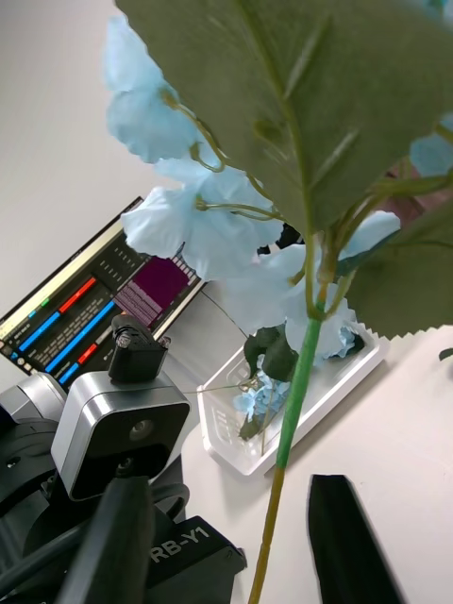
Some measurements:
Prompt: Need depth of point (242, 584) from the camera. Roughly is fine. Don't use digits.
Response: Two feet

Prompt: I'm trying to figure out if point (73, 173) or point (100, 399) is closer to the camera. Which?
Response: Point (100, 399)

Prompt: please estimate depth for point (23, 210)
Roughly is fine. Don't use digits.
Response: Six feet

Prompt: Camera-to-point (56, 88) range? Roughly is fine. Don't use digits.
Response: Six feet

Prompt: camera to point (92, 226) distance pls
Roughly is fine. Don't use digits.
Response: Seven feet

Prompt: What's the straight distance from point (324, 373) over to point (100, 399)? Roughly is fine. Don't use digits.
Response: Two feet

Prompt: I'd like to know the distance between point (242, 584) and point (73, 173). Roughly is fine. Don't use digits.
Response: Seven feet

